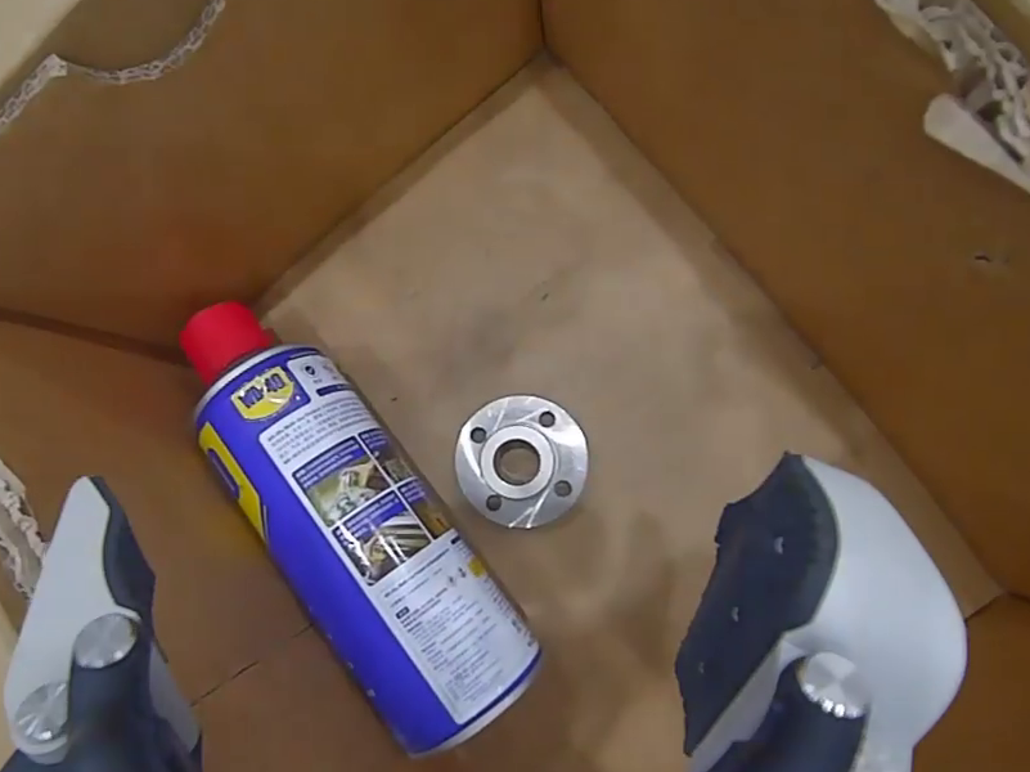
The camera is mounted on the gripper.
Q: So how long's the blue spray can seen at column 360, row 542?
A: Roughly 193mm
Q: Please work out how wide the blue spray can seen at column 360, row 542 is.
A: Roughly 63mm
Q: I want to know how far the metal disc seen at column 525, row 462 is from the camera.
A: Roughly 264mm
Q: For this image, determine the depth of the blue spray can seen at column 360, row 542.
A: Roughly 217mm
